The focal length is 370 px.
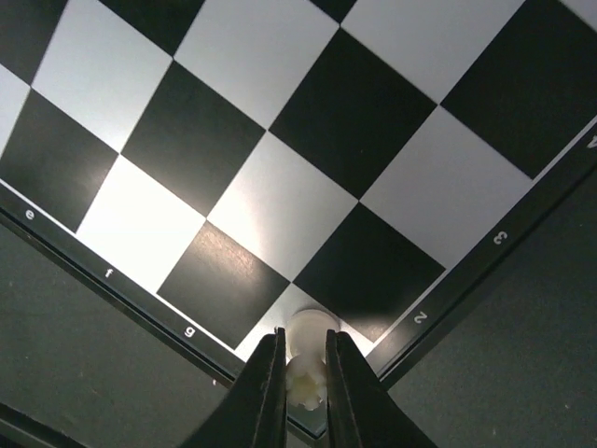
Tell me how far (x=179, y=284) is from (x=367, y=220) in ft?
0.20

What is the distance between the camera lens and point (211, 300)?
0.12 m

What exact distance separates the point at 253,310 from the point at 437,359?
67 mm

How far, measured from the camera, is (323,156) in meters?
0.10

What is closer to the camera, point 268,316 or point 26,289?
point 268,316

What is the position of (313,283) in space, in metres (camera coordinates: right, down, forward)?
(0.006, 0.017, 0.109)

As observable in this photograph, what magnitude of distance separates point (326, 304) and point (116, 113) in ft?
0.27

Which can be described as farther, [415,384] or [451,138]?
[415,384]

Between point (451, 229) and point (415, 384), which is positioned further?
point (415, 384)

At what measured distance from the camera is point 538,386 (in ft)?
0.41

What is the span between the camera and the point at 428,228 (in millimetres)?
101

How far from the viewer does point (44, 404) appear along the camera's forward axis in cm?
15.8

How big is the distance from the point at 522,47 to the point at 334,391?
0.293ft

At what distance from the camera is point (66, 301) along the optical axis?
142 millimetres

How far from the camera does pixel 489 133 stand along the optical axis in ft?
0.30

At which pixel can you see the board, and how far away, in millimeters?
[280,215], 105 millimeters

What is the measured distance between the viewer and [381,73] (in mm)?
92

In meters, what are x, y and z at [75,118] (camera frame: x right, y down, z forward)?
(-0.064, -0.031, 0.105)
